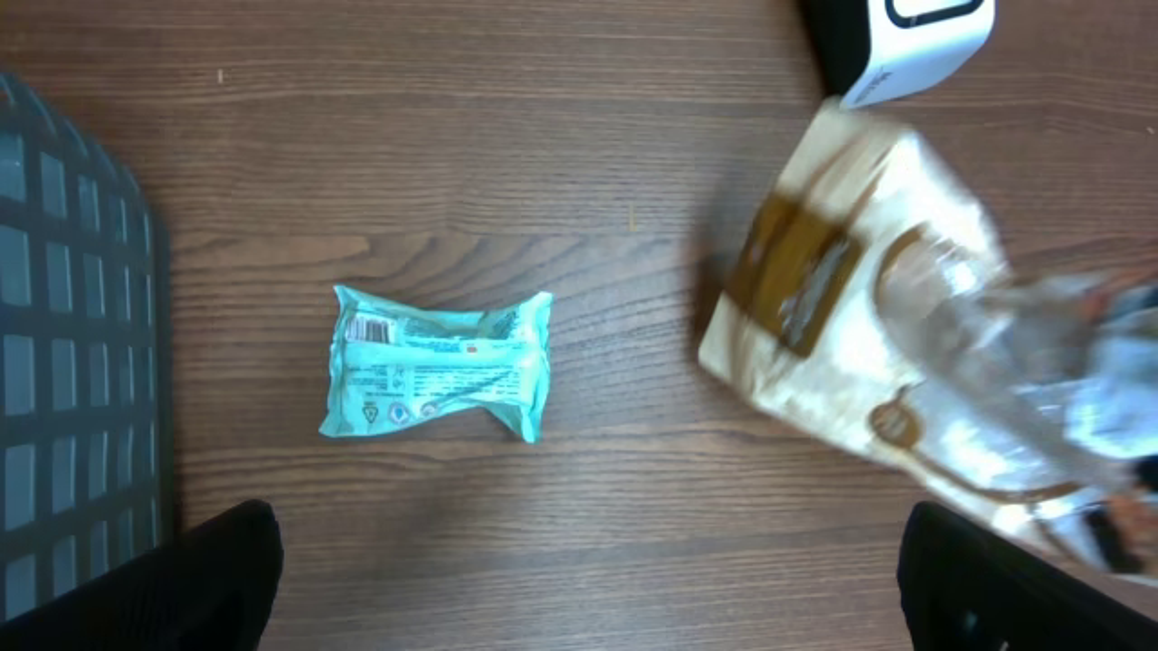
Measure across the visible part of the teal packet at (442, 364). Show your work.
Real size ≈ 12.3 cm
Opposite edges: (330, 361), (549, 367)
Size in pixels = √((549 − 330)² + (367 − 361)²) = 219 px
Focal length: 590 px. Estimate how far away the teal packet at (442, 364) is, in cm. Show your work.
Distance from the camera = focal length × real size ÷ size in pixels = 590 × 12.3 ÷ 219 = 33.1 cm
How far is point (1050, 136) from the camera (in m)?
0.43
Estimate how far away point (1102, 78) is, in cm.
44.4
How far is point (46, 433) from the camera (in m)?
0.20
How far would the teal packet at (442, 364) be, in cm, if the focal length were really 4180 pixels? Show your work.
Distance from the camera = focal length × real size ÷ size in pixels = 4180 × 12.3 ÷ 219 = 234.8 cm
